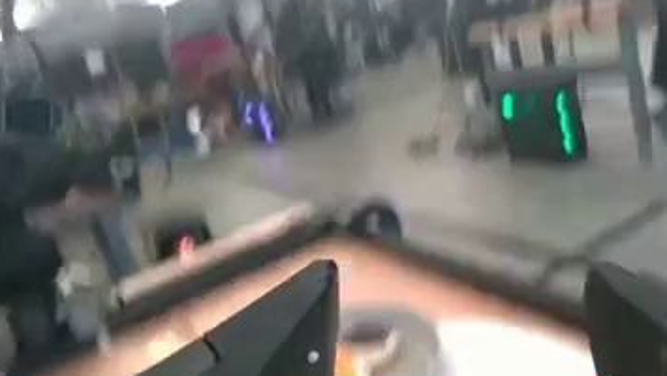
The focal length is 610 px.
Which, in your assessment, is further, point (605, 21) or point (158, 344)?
point (605, 21)

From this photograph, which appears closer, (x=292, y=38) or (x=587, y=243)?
(x=587, y=243)

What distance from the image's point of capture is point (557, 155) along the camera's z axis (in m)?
3.329

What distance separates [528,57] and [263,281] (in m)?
3.419

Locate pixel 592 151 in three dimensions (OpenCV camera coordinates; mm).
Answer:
(1497, -213, 3382)

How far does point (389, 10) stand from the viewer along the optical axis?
16.445 feet

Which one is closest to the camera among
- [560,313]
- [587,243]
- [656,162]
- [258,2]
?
[560,313]

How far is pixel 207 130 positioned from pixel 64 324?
4.660 meters

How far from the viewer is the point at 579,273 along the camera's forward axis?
2145 mm

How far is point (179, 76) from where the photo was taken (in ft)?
16.910

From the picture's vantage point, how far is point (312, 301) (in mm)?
88

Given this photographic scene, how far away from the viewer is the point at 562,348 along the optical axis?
41.6cm

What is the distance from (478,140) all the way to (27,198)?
387.8 centimetres

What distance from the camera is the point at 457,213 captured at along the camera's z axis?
3.122 meters

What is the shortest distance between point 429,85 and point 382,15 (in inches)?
26.88

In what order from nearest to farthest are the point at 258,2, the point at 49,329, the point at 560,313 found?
the point at 560,313
the point at 49,329
the point at 258,2

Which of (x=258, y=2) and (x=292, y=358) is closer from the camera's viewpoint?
(x=292, y=358)

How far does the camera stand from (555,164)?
336.1cm

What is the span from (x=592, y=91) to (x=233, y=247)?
3163 mm

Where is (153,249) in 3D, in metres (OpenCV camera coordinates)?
(-0.774, 0.267, 2.771)

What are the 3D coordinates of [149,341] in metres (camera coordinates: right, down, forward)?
(-0.197, 0.167, 0.689)

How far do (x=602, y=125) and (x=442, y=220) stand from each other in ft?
4.415

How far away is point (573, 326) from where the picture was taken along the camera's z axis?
1.446 feet
